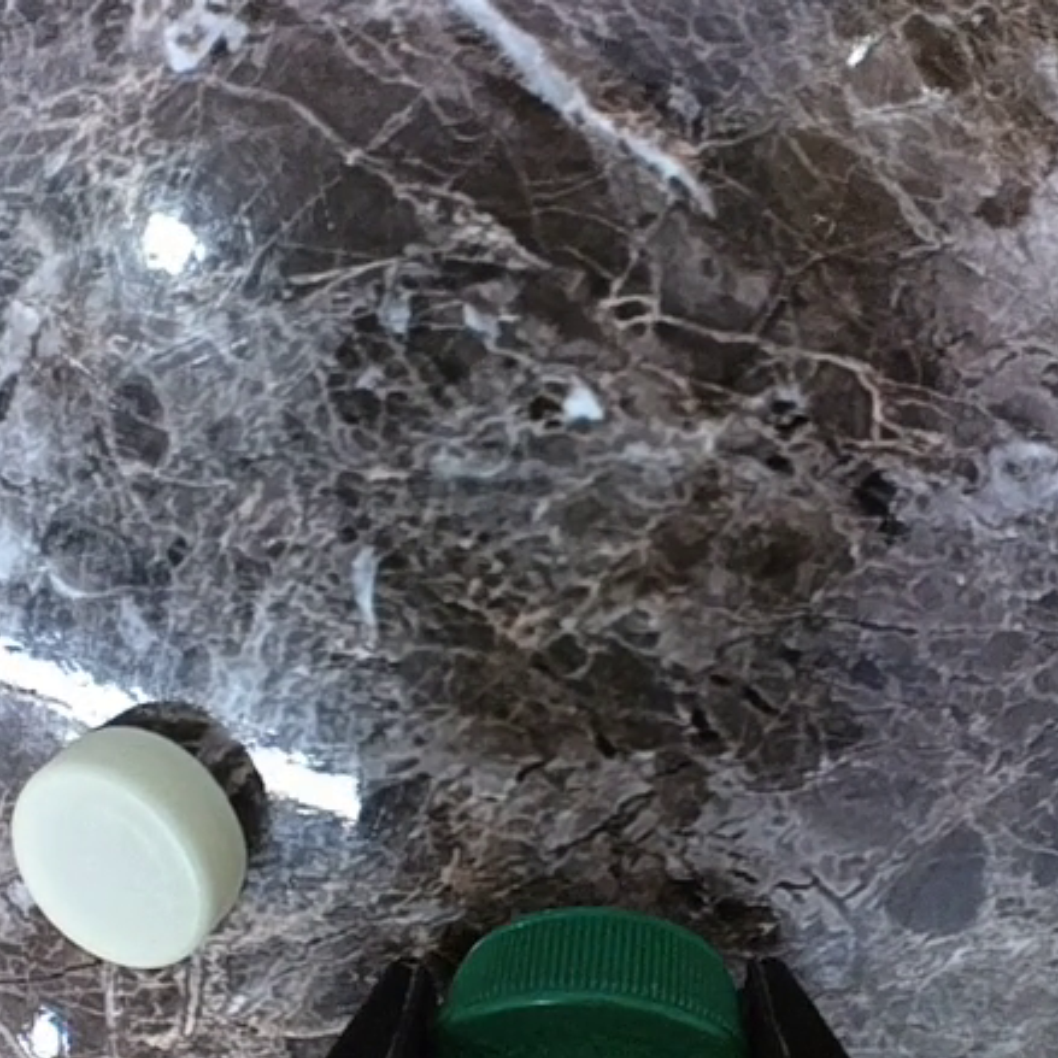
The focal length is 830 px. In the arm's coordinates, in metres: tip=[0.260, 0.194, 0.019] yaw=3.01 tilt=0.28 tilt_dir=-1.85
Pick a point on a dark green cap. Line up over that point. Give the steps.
Dark green cap: pixel (589, 1025)
Spot straight below the gripper: (587, 999)
Error right in the image ≈ 0.000 m
Error up in the image ≈ 0.010 m (measured in the arm's xy plane; from this camera angle, the point appears below the landing spot)
Image right, in the arm's axes = (cos(yaw), sin(yaw)) = (cos(3.01), sin(3.01)) = (-0.991, 0.131)
Image up, in the arm's axes = (-sin(yaw), cos(yaw)) = (-0.131, -0.991)
Move = error right · image right + error up · image up = 0.000 · (-0.991, 0.131) + 0.010 · (-0.131, -0.991) = (-0.001, -0.010) m
Goal = tip + move = (0.260, 0.194) + (-0.001, -0.010) = (0.259, 0.184) m
Length of the move = √((-0.001)² + (-0.010)²) = 0.010 m
Lined up to begin with (within 0.02 m)? 0.010 < 0.02, so yes
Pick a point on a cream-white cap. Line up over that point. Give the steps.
Cream-white cap: pixel (128, 832)
Spot straight below the gripper: (587, 999)
Error right in the image ≈ -0.055 m
Error up in the image ≈ 0.024 m
Image right, in the arm's axes = (cos(yaw), sin(yaw)) = (cos(3.01), sin(3.01)) = (-0.991, 0.131)
Image up, in the arm's axes = (-sin(yaw), cos(yaw)) = (-0.131, -0.991)
Move = error right · image right + error up · image up = -0.055 · (-0.991, 0.131) + 0.024 · (-0.131, -0.991) = (0.051, -0.031) m
Goal = tip + move = (0.260, 0.194) + (0.051, -0.031) = (0.311, 0.163) m
Length of the move = √(0.051² + (-0.031)²) = 0.060 m
Lined up to begin with (within 0.02 m)? 0.060 ≥ 0.02, so no
